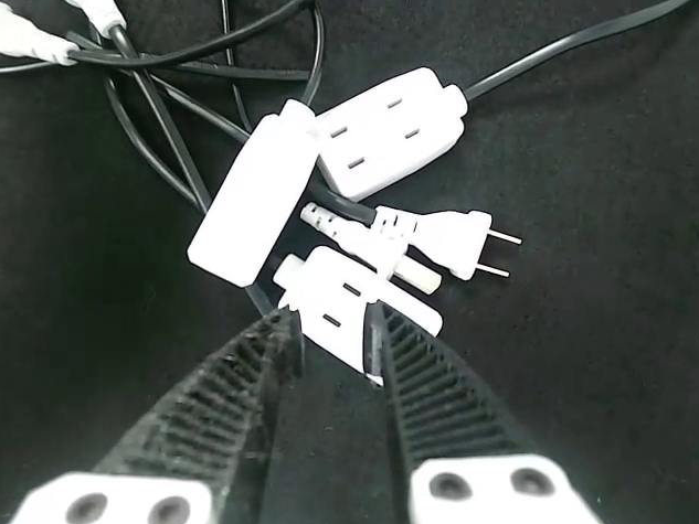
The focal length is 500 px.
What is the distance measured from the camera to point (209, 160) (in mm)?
181

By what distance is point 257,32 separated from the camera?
18.2 cm

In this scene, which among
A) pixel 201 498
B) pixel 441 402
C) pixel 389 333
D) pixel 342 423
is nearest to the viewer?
pixel 201 498

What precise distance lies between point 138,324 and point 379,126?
10.8cm

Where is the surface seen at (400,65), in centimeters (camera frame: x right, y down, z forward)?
(1.9, -7.4, 18.7)

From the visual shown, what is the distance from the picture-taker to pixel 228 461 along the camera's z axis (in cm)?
8.3

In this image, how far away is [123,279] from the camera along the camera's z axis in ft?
0.580

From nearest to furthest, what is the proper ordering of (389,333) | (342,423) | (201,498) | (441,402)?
1. (201,498)
2. (441,402)
3. (389,333)
4. (342,423)

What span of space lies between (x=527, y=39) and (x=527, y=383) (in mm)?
128

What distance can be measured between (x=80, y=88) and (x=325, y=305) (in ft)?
0.392

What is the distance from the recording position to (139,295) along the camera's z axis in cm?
17.7

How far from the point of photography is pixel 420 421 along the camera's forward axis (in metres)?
0.092

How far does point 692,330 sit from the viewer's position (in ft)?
0.607

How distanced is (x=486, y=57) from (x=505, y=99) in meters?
0.017

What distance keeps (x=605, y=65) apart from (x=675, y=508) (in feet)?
0.538

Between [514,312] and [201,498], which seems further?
[514,312]

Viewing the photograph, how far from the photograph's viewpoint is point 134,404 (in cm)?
17.4

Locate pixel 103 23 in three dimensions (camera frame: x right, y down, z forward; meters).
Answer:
(-0.084, -0.082, 0.171)

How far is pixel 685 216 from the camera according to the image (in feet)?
0.618

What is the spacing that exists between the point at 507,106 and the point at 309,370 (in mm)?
122

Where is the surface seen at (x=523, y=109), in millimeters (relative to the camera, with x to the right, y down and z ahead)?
(65, -57, 188)

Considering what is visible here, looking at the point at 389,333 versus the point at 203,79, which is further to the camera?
the point at 203,79
